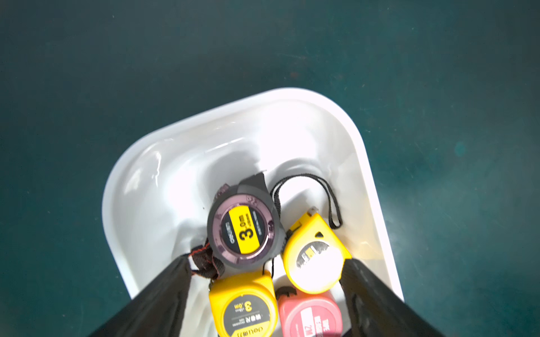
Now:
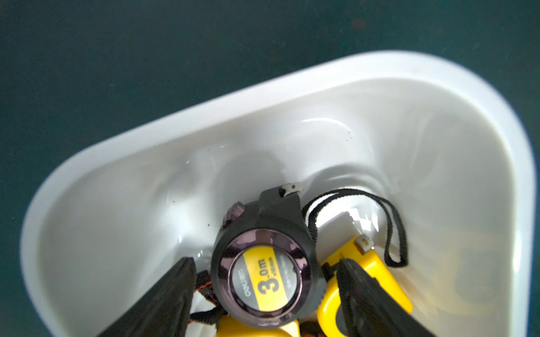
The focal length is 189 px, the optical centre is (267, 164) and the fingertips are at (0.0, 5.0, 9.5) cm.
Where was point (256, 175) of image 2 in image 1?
[237, 167]
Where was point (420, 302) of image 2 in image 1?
[354, 251]
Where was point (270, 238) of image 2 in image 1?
[246, 200]
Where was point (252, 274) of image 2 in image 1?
[235, 226]
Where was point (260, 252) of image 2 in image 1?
[240, 210]
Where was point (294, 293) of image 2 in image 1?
[263, 237]
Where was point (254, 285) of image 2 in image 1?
[236, 234]
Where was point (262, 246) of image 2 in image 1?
[241, 205]
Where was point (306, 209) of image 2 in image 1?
[272, 190]
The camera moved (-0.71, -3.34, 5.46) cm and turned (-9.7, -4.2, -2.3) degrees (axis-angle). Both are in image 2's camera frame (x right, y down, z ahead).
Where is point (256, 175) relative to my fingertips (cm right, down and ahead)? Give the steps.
In image 1: (237, 167)
Lens distortion: small
Without the rotation = (237, 167) rotated by (9.7, 4.2, 2.3) degrees = (251, 134)
Shift in y = 134 - 175 = -41 px
Pixels from centre = 134 - 164 = -30 px
Depth = (focal length * move down - pixels from centre * move ahead) / shift = (189 * (-3.34) - (-30) * 5.46) / (-41) = (-631.26 - (-163.8)) / (-41) = -467.46 / (-41) = 11.4 cm
Right of the camera = (x - centre x) * depth / focal length = (256 - 267) * 11.4 / 189 = -0.7 cm
Down from the camera = (y - centre y) * depth / focal length = (175 - 164) * 11.4 / 189 = 0.7 cm
Offset = (right, down, depth) - fingertips = (-0.7, 0.7, 11.4) - (0.0, 5.0, 9.5) = (-0.7, -4.3, 1.9) cm
Between the fingers? no
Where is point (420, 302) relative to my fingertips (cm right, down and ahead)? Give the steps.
In image 1: (354, 251)
Lens distortion: small
Without the rotation = (354, 251) rotated by (9.7, 4.2, 2.3) degrees = (362, 221)
Shift in y = 221 - 302 = -81 px
Pixels from centre = 221 - 164 = 57 px
Depth = (focal length * move down - pixels from centre * move ahead) / shift = (189 * (-3.34) - 57 * 5.46) / (-81) = (-631.26 - 311.22) / (-81) = -942.48 / (-81) = 11.6 cm
Right of the camera ≈ 9.4 cm
Down from the camera ≈ 8.0 cm
Offset = (right, down, depth) - fingertips = (9.4, 8.0, 11.6) - (0.0, 5.0, 9.5) = (9.4, 3.0, 2.1) cm
Between the fingers? no
